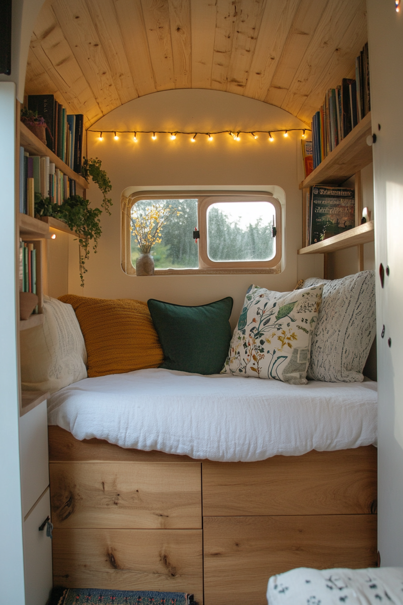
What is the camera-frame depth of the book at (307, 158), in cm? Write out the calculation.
Edges: (304, 140), (306, 177)
Actual span across the line of sight: about 22.0 cm
Span in pixels = sqrt((306 - 304)^2 + (177 - 140)^2) = 37 px
Focal length: about 390 px
Distance = focal length * actual span / span in pixels = 390 * 22.0 / 37 = 231.9 cm
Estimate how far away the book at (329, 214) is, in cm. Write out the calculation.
Edges: (315, 185), (314, 243)
Actual span across the line of sight: about 31.2 cm
Span in pixels = sqrt((315 - 314)^2 + (243 - 185)^2) = 58 px
Distance = focal length * actual span / span in pixels = 390 * 31.2 / 58 = 209.8 cm
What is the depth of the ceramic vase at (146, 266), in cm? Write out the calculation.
Edges: (145, 253), (145, 275)
Actual span across the line of sight: about 13.6 cm
Span in pixels = 275 - 253 = 22 px
Distance = focal length * actual span / span in pixels = 390 * 13.6 / 22 = 241.1 cm
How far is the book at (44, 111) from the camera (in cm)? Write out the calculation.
Edges: (52, 94), (52, 150)
Actual span across the line of sight: about 25.6 cm
Span in pixels = 150 - 94 = 56 px
Distance = focal length * actual span / span in pixels = 390 * 25.6 / 56 = 178.3 cm
